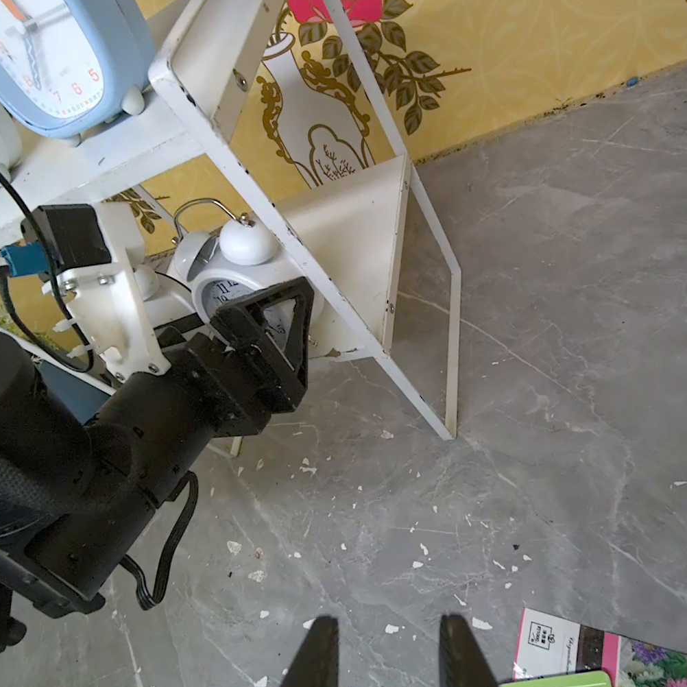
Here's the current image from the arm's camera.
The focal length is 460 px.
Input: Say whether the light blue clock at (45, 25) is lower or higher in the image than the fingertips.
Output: Higher
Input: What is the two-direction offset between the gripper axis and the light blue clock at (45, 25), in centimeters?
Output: Left by 16.5 cm, up by 13.0 cm
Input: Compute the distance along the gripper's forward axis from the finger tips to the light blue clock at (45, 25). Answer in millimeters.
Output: 209 mm
